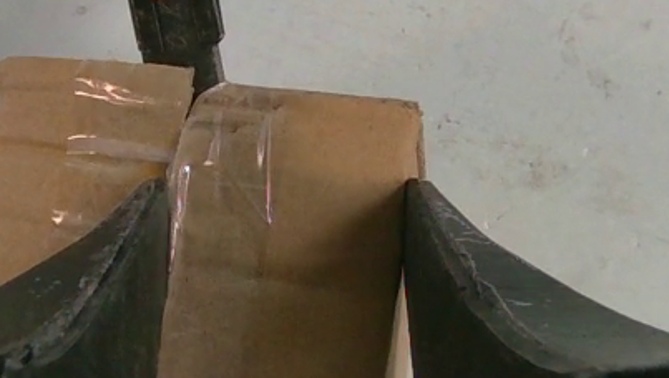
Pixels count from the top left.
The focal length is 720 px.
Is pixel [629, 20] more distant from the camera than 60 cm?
no

